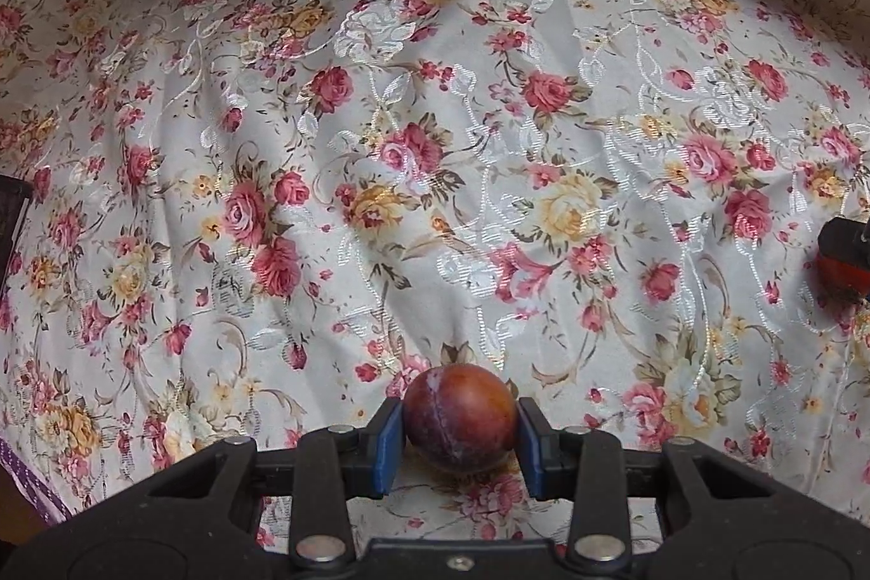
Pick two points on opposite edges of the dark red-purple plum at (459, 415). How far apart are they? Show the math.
Real size: about 3.2 cm
Endpoints: (459, 363), (459, 471)
Apparent size = 471 - 363 = 108 px
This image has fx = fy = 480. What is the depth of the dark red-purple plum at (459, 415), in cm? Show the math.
Distance = focal length * real size / apparent size = 480 * 3.2 / 108 = 14.2 cm
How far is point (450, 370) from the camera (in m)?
0.139
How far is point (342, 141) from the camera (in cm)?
19.7
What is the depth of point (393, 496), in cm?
17.1
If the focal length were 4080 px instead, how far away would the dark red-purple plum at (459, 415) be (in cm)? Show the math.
Distance = focal length * real size / apparent size = 4080 * 3.2 / 108 = 120.9 cm
